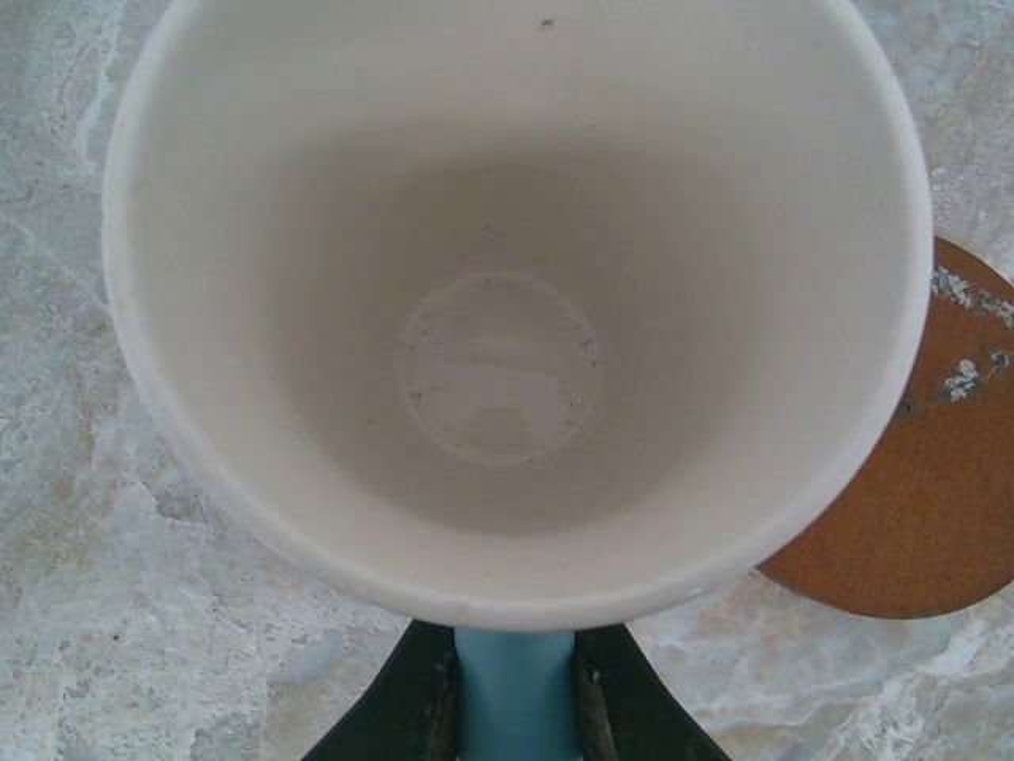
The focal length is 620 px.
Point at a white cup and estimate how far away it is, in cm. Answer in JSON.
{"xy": [518, 305], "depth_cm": 16.3}
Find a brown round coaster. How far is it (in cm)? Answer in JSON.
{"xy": [913, 543], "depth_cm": 16.3}
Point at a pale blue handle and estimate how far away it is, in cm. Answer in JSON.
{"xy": [518, 717], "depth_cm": 7.4}
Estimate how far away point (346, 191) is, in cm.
9.9
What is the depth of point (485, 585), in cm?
5.8
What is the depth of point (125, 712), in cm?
16.1
